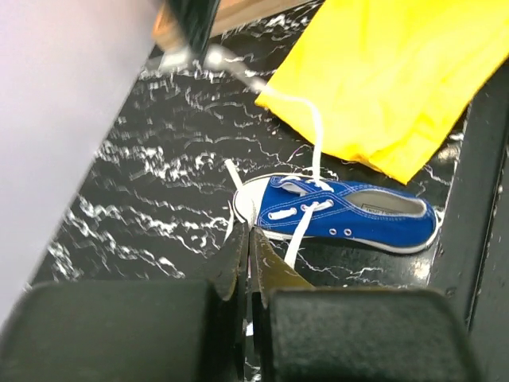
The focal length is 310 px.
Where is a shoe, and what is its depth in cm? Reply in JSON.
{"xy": [391, 220], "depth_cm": 31.0}
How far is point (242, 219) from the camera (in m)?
0.429
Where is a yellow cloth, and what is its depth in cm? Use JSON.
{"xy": [391, 71], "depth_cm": 41.0}
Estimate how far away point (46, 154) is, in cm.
63.9
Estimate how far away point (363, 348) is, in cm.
3.1
